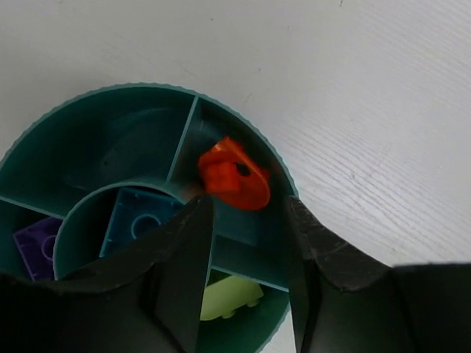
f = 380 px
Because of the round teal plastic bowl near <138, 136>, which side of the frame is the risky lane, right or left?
left
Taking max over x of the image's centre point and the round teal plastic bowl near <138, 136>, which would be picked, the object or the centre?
the centre
